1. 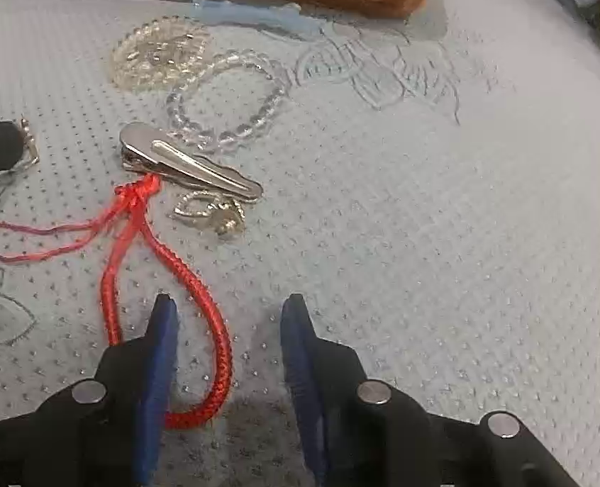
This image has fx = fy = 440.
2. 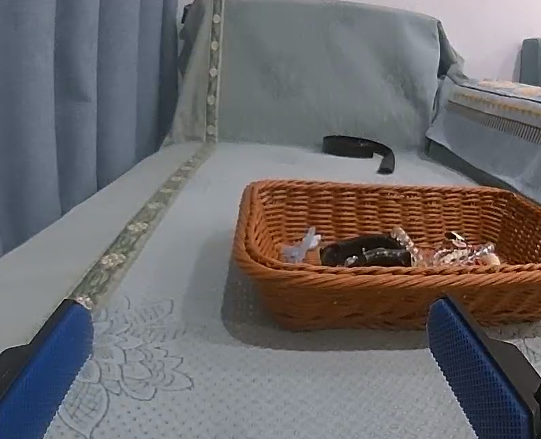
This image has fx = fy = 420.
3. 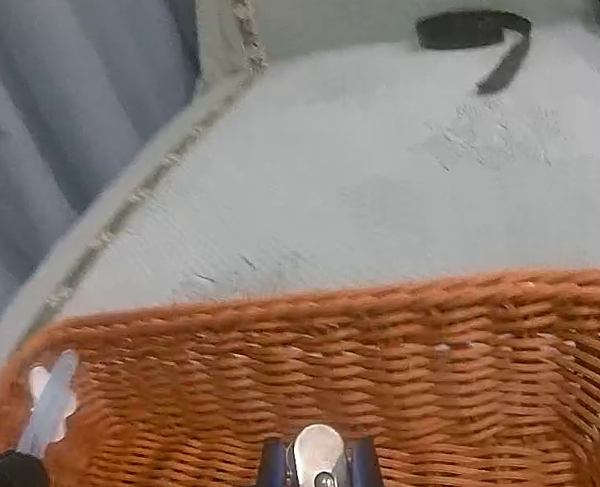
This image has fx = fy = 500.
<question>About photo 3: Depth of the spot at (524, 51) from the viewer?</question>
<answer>That's 59.0 cm.</answer>
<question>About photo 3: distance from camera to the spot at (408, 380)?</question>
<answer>The depth is 17.4 cm.</answer>
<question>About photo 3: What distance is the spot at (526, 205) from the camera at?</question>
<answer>It's about 30.8 cm away.</answer>
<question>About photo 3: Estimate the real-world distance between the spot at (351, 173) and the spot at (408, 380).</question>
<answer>Best guess: 26.3 cm.</answer>
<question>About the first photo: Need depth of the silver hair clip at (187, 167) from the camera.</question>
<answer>15.0 cm, roughly.</answer>
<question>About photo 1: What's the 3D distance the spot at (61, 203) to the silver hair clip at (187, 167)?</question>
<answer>I'd say 5.0 cm.</answer>
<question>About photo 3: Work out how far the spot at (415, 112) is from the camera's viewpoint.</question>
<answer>The spot at (415, 112) sits about 49.1 cm away.</answer>
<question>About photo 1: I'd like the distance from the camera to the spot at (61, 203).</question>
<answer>The depth is 14.3 cm.</answer>
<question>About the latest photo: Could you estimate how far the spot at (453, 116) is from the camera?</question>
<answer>That's 45.7 cm.</answer>
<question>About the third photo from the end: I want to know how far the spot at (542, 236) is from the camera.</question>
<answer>It's 16.2 cm away.</answer>
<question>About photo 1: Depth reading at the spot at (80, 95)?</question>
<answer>17.9 cm, roughly.</answer>
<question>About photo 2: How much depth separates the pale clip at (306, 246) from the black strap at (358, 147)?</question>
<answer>Around 70.7 cm, I think.</answer>
